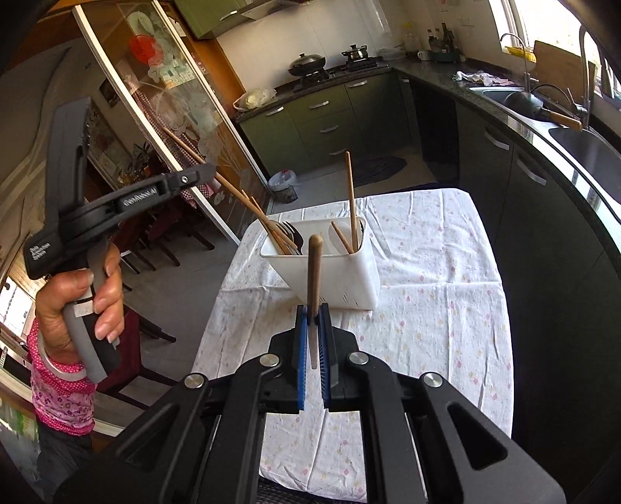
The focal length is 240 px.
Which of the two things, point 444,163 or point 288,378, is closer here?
point 288,378

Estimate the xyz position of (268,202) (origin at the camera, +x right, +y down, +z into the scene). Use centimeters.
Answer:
(-35.1, -47.0, 203.6)

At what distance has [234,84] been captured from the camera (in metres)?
1.739

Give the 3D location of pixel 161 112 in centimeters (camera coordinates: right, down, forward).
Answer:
(-79.1, -77.1, 93.1)

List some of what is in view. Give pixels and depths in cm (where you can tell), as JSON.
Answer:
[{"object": "wooden-handled utensil", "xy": [314, 268]}, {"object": "white utensil holder", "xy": [349, 279], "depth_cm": 31.5}]

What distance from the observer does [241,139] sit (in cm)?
172.3

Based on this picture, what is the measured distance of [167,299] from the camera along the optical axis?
6.135 feet

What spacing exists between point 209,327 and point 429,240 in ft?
1.665

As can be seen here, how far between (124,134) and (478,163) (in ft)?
11.397

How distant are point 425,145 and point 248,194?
1.343 meters

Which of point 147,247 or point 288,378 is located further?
point 147,247

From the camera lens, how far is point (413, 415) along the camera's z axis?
63mm

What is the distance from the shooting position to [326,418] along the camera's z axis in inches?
11.77

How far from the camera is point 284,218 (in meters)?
0.642

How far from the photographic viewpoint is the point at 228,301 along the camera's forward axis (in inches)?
20.80

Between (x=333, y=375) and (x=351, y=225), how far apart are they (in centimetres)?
24.1

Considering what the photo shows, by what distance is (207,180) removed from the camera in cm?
20.3

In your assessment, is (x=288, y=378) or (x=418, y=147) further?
(x=418, y=147)
